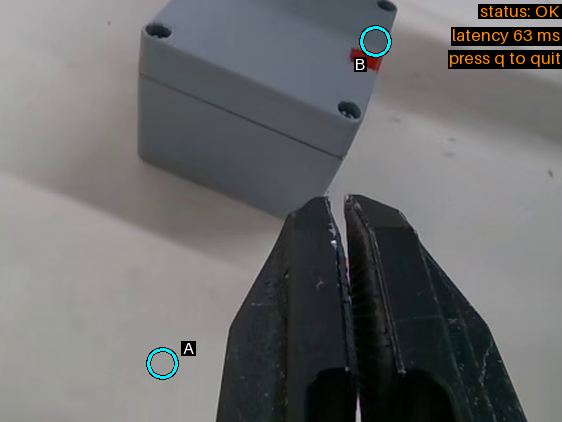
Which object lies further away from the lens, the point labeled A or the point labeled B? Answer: It's the point labeled B.
